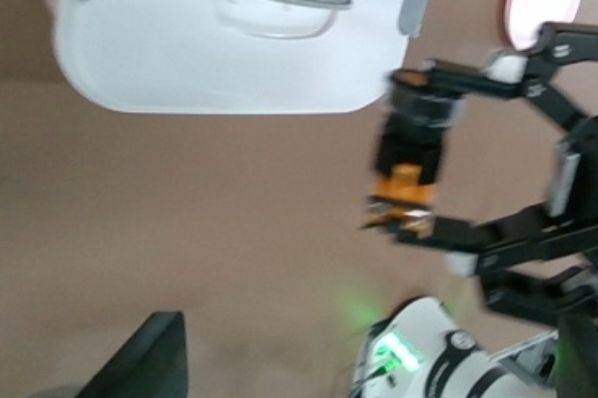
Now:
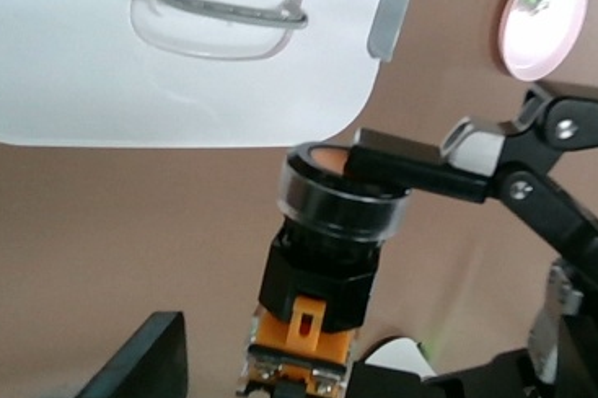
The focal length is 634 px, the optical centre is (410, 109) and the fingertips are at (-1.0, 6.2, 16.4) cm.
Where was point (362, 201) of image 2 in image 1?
[435, 101]
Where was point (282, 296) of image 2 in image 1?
[389, 164]
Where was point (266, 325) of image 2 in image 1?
[380, 183]
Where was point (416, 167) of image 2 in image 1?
[467, 79]
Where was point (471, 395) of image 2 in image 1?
[507, 230]
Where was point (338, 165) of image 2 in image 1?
[422, 85]
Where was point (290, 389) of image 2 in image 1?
[394, 224]
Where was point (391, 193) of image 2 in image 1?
[452, 96]
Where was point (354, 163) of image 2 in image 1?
[433, 83]
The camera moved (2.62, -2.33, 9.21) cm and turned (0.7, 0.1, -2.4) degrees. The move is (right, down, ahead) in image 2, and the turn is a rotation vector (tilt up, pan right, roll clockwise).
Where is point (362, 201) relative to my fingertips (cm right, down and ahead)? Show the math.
In image 1: (435, 101)
Lens distortion: small
Corrected for the turn = (435, 101) rotated by (-0.7, -0.1, 2.4) degrees = (434, 110)
Parallax in y = 110 - 201 = -91 px
Pixels from centre = 110 - 109 = 1 px
Depth = (focal length · move down - pixels from centre · move ahead) / parallax = (634 · (-2.33) - 1 · 9.21) / (-91) = (-1477.22 - 9.21) / (-91) = -1486.43 / (-91) = 16.3 cm
Right of the camera = (x - centre x) · depth / focal length = (362 - 410) · 16.3 / 634 = -1.2 cm
Down from the camera = (y - centre y) · depth / focal length = (201 - 109) · 16.3 / 634 = 2.4 cm
Offset = (right, down, depth) - fingertips = (-1.2, 2.4, 16.3) - (-1.0, 6.2, 16.4) = (-0.2, -3.8, -0.1) cm
If I closed now, would that point be between the fingertips? no
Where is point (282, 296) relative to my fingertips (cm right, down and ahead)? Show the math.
In image 1: (389, 164)
Lens distortion: small
Corrected for the turn = (389, 164) rotated by (-0.7, -0.1, 2.4) degrees = (385, 171)
Parallax in y = 171 - 296 = -125 px
Pixels from centre = 171 - 109 = 62 px
Depth = (focal length · move down - pixels from centre · move ahead) / parallax = (634 · (-2.33) - 62 · 9.21) / (-125) = (-1477.22 - 571.02) / (-125) = -2048.24 / (-125) = 16.4 cm
Right of the camera = (x - centre x) · depth / focal length = (282 - 410) · 16.4 / 634 = -3.3 cm
Down from the camera = (y - centre y) · depth / focal length = (296 - 109) · 16.4 / 634 = 4.8 cm
Offset = (right, down, depth) - fingertips = (-3.3, 4.8, 16.4) - (-1.0, 6.2, 16.4) = (-2.3, -1.4, 0.0) cm
If I closed now, would that point be between the fingertips? maybe
